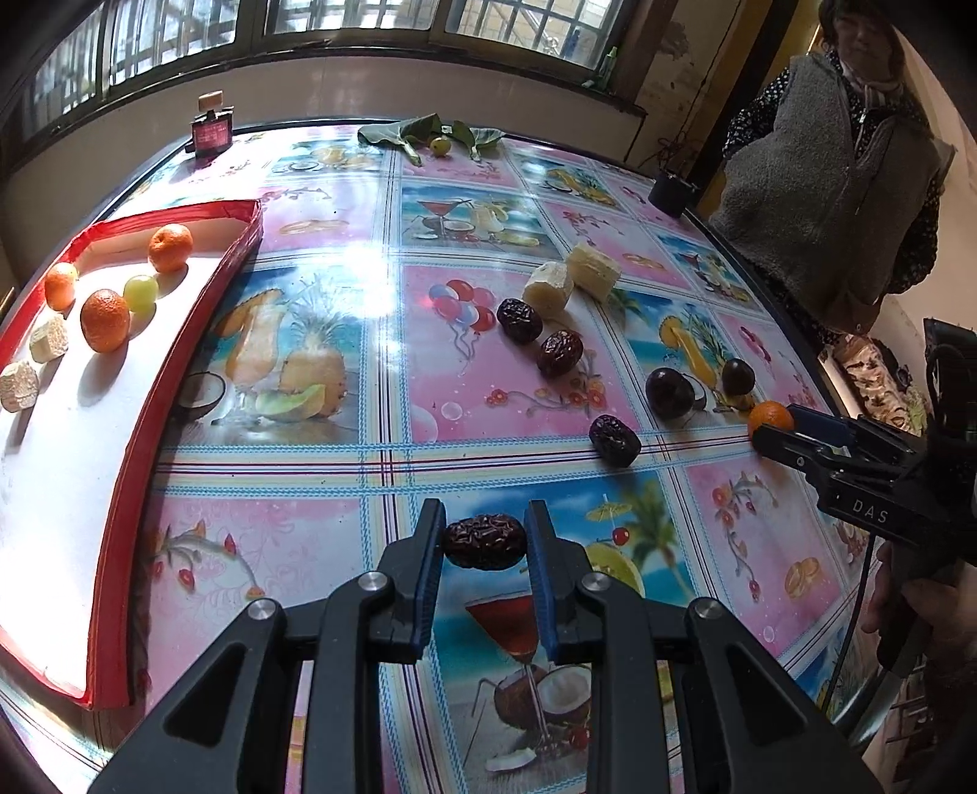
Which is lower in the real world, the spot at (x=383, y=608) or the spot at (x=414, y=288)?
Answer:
spot at (x=414, y=288)
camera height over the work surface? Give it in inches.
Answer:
5.6
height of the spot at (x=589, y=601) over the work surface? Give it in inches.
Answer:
2.7
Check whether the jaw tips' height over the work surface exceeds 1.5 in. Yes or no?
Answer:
No
